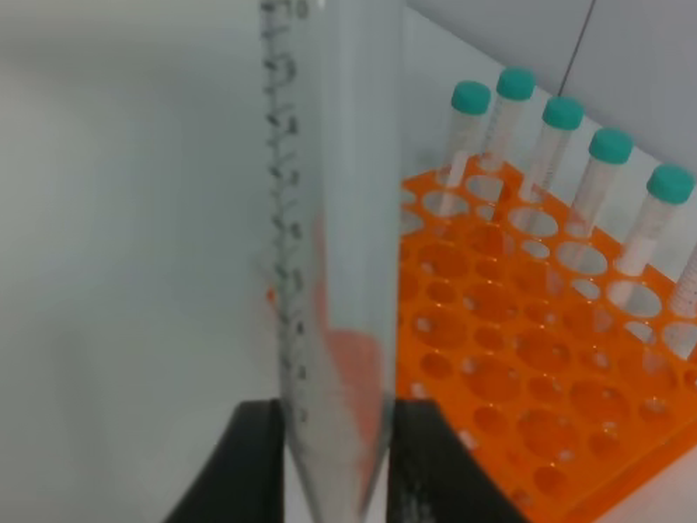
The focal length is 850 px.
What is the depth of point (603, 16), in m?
0.678
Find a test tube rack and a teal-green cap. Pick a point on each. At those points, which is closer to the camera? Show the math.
Test tube rack: at (575, 393), depth ~ 38.9 cm
Teal-green cap: at (471, 96), depth ~ 46.3 cm
Comparison: 38.9 < 46.3
Answer: test tube rack
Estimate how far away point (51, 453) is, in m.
0.390
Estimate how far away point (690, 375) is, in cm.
40.7
